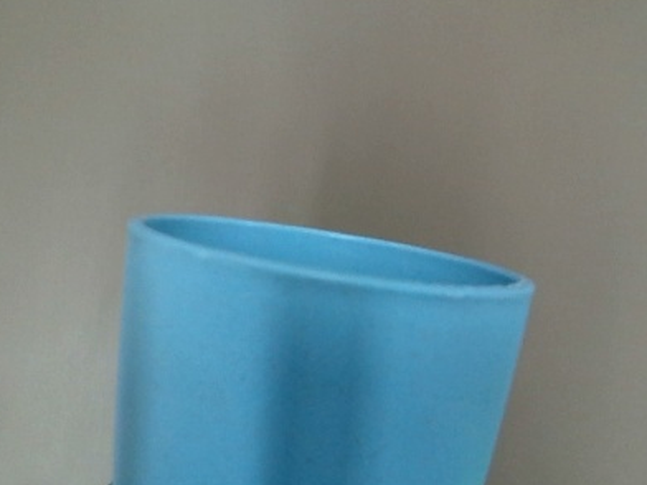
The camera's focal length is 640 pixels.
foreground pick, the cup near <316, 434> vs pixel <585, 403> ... The cup near <316, 434>
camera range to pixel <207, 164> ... 46.9 cm
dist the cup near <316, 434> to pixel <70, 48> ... 44.3 cm
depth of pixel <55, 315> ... 43.7 cm
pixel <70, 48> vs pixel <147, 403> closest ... Pixel <147, 403>
